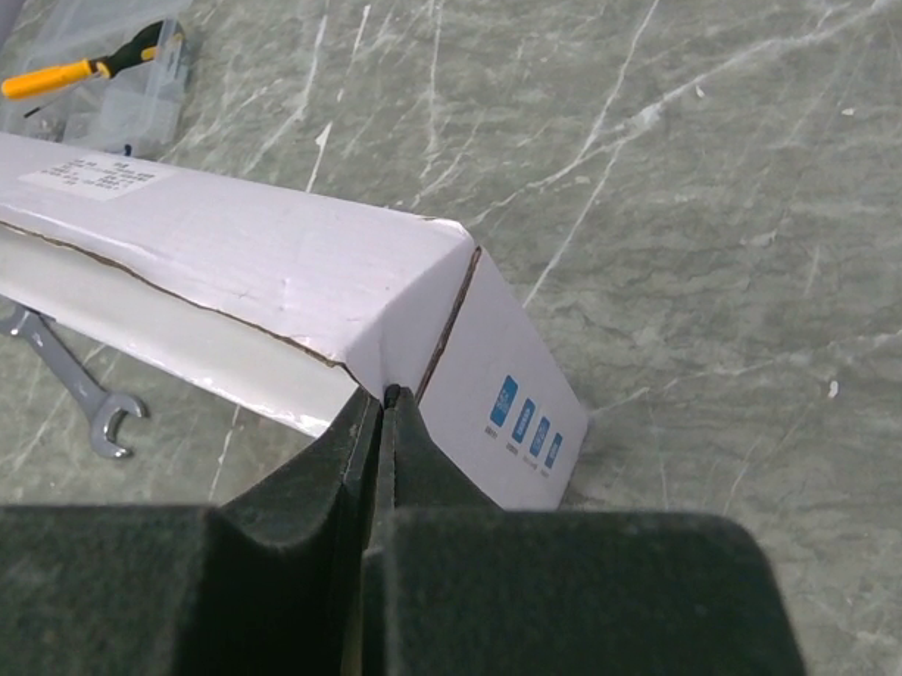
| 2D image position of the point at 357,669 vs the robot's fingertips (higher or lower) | lower |
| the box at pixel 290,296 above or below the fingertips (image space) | above |
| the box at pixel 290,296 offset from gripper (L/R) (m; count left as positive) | 0.021 |
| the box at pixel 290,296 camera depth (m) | 0.145 |
